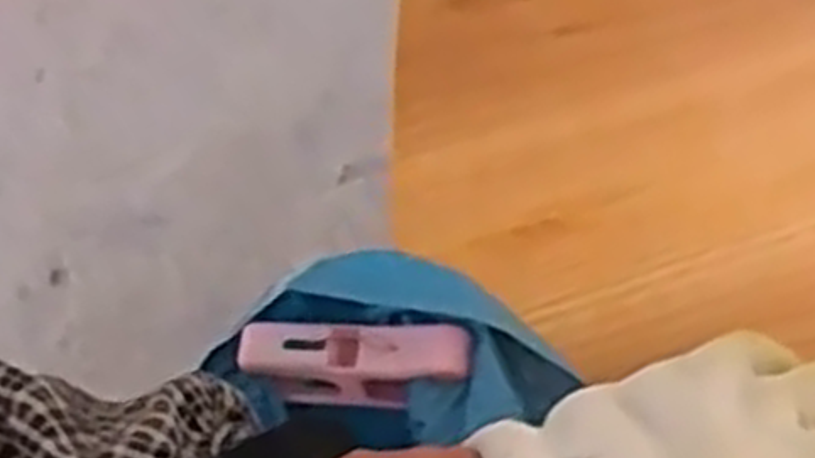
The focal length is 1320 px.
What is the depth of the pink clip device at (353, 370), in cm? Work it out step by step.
Opposite edges: (237, 364), (470, 366)
Physical size ≈ 7.1 cm
Size in the image = √((470 - 237)² + (366 - 364)²) = 233 px
Distance from the camera = focal length × physical size / size in the image = 1320 × 7.1 / 233 = 40.2 cm
